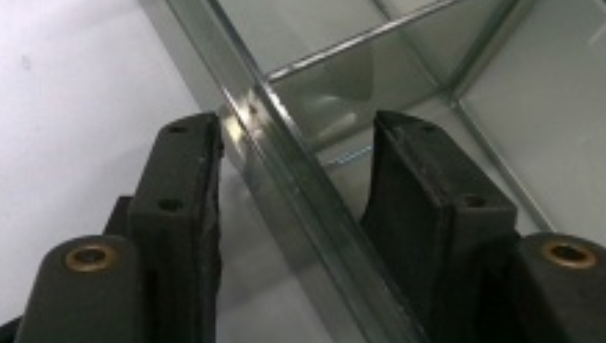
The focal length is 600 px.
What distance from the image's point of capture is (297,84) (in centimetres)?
8.1

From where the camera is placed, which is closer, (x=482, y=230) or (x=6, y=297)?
(x=482, y=230)

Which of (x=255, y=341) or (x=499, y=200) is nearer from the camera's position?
(x=499, y=200)

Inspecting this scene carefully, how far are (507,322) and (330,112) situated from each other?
0.131 feet

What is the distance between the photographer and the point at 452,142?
8.7 cm

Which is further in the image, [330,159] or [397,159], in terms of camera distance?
[330,159]

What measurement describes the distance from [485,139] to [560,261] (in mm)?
60

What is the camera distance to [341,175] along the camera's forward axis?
11.6 centimetres

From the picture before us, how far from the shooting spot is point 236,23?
0.419ft

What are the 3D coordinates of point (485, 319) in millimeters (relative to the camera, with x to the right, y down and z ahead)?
(21, 17, 73)

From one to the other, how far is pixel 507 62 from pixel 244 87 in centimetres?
5.3

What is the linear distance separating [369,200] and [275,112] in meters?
0.030

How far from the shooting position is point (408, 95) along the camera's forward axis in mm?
115

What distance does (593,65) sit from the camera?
0.301 feet

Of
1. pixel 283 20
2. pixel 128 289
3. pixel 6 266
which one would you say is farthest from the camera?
pixel 283 20

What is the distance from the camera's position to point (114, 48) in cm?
12.2

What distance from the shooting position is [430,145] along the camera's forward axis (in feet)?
0.282

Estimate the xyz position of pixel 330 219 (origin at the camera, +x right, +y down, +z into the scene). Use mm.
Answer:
(3, 6, 71)

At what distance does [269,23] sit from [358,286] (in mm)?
75

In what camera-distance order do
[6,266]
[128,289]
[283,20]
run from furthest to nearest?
[283,20] > [6,266] > [128,289]

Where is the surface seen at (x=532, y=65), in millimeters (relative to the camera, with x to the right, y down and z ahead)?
(38, -18, 103)

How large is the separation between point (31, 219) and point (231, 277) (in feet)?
0.124

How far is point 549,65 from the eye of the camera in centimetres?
9.9
